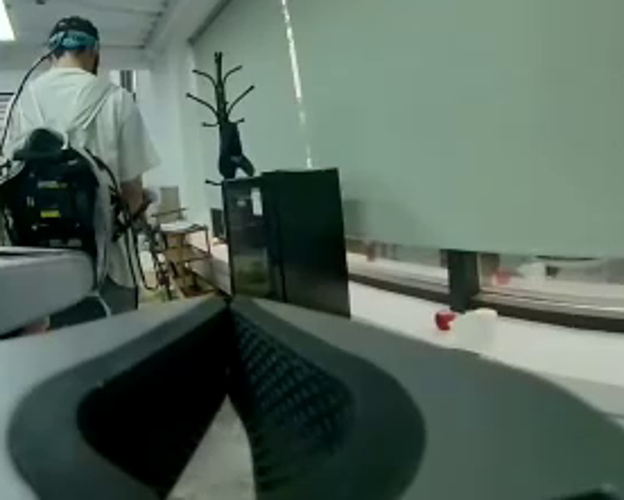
What is the distance between the camera and the spot at pixel column 204, row 84 (metres)?
Answer: approximately 2.78 metres
Quick one: the black cabinet at column 286, row 234 nearer the lens than the spot at pixel column 195, row 80? Answer yes or no.
Answer: yes
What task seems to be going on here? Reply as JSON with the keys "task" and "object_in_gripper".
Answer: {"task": "unclear; a person wearing a backpack stands facing away and the gripper is not visibly handling anything", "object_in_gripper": null}
I want to know how far the spot at pixel column 261, row 14 is from the camera. [metres]
Answer: approximately 1.94 metres
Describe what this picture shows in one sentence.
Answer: Above the dark gripper fingers in the foreground, a person in a white T-shirt and a backpack stands facing away in a room with a black cabinet, a black coat rack and a large pale blind over the window.
Report the depth value at the spot at pixel column 288, row 259. [metres]
Answer: approximately 1.38 metres
